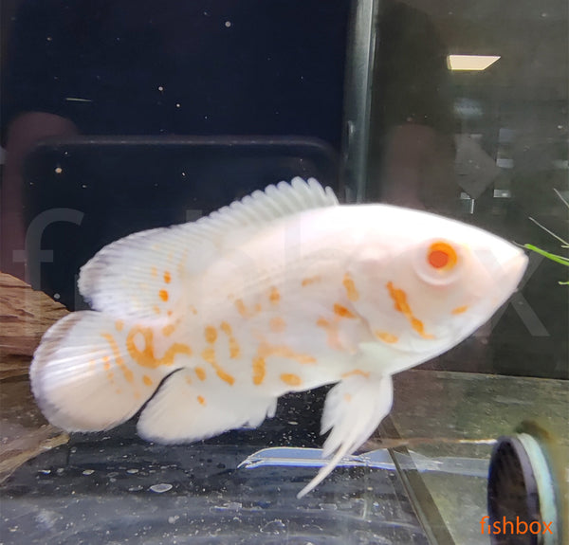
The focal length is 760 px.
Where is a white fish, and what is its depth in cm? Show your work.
Position in the image: (269, 315)
Endpoints: (30, 372), (523, 262)
Size in the image = √((523 - 30)² + (372 - 262)²) = 505 px
Actual size ≈ 14.5 cm
Distance from the camera = focal length × actual size / size in the image = 760 × 14.5 / 505 = 21.8 cm
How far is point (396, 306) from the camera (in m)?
0.20
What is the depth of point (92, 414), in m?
0.23
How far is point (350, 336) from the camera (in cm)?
20.8
